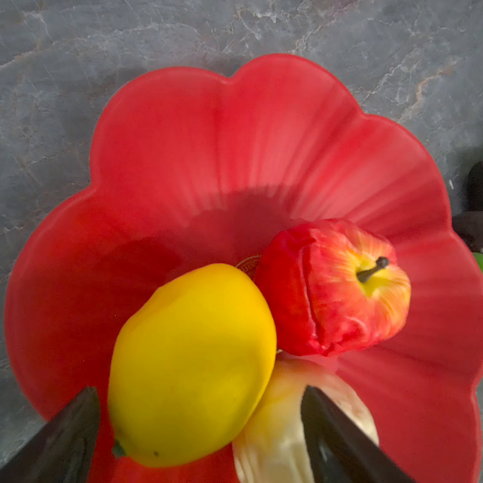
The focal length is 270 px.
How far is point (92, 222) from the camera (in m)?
0.12
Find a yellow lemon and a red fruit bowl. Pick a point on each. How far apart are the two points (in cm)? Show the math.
Yellow lemon: at (194, 352), depth: about 9.4 cm
Red fruit bowl: at (224, 161), depth: about 16.9 cm
Offset across the image: about 8.5 cm
Depth offset = 16.9 - 9.4 = 7.5 cm
Distance = sqrt(offset across the image^2 + depth offset^2) = sqrt(8.5^2 + 7.5^2) = 11.3 cm
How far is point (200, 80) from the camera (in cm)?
13.6
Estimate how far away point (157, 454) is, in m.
0.09
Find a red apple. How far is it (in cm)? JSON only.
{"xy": [332, 283], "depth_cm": 11.6}
